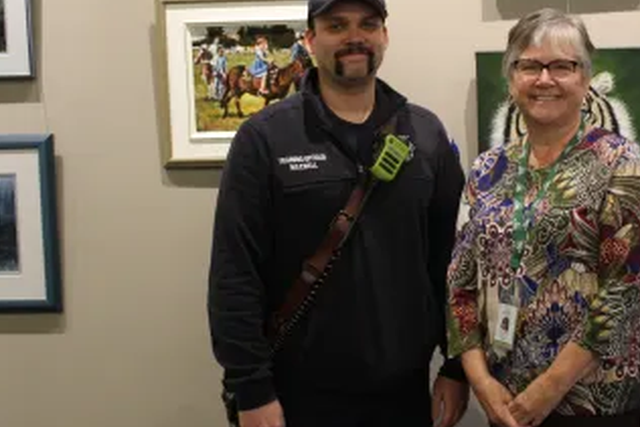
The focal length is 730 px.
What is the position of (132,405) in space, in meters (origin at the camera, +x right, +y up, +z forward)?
(-0.47, -0.48, 2.01)

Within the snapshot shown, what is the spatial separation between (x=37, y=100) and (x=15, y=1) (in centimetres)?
25

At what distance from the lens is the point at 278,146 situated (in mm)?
1433

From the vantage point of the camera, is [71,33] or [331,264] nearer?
[331,264]

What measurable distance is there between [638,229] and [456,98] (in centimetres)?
70

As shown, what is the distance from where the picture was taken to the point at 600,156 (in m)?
1.22

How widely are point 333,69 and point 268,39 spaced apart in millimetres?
441

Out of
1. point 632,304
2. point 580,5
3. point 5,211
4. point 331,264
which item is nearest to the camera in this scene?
point 632,304

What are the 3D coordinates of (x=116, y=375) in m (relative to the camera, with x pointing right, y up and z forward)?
(-0.51, -0.41, 2.01)

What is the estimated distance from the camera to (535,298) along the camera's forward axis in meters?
1.26

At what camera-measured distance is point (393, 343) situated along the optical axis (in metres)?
1.43

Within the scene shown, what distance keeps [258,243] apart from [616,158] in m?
0.69

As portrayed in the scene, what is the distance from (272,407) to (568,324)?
1.91 ft

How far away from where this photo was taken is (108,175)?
1.94 meters

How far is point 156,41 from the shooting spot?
185 centimetres

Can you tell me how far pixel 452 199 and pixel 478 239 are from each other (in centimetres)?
18

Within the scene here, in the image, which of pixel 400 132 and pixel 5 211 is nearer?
pixel 400 132

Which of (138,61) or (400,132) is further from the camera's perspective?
(138,61)

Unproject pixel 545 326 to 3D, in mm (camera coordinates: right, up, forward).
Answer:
(392, -197, 1255)

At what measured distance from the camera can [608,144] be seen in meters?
1.23

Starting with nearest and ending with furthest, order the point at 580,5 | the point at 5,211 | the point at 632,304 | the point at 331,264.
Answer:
the point at 632,304 → the point at 331,264 → the point at 580,5 → the point at 5,211

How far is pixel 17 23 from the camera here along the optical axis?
1890 millimetres

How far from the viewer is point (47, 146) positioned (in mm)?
1920
